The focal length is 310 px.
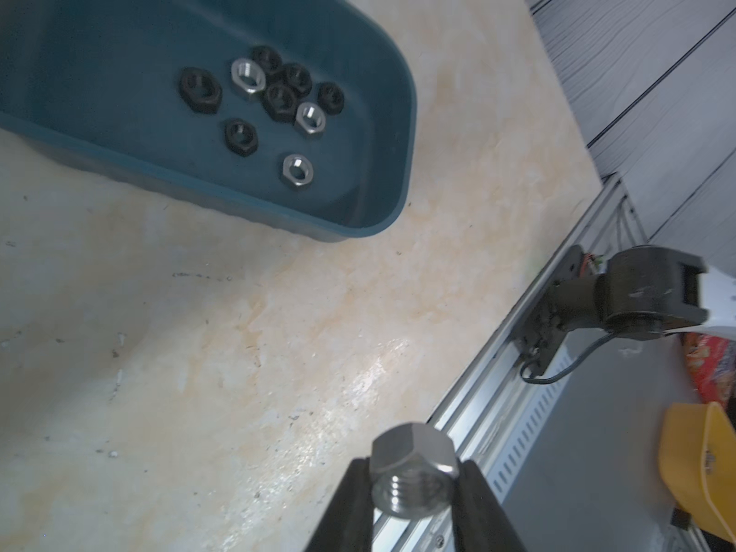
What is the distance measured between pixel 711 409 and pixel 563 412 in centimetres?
36.0

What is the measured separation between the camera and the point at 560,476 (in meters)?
0.362

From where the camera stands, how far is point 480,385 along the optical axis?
329 mm

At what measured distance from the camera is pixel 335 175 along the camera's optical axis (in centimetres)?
28.3

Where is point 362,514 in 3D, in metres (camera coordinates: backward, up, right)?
(-0.069, -0.051, -0.001)

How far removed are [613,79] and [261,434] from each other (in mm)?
706

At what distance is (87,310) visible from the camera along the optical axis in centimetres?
20.7

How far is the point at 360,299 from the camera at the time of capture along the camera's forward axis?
282 millimetres

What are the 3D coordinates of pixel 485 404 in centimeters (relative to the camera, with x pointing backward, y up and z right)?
(-32.8, -13.5, 13.3)

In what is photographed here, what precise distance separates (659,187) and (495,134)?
396 millimetres

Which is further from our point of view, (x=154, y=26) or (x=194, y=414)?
(x=154, y=26)

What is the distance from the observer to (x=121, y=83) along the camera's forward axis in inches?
9.03

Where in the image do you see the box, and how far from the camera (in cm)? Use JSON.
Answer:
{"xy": [384, 143], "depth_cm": 27.8}

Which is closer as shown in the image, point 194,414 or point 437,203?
point 194,414

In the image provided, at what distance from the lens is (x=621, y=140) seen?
0.532 meters

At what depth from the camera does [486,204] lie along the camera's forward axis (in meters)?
0.371

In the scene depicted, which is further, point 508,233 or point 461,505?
point 508,233

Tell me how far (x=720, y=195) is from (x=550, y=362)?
460mm
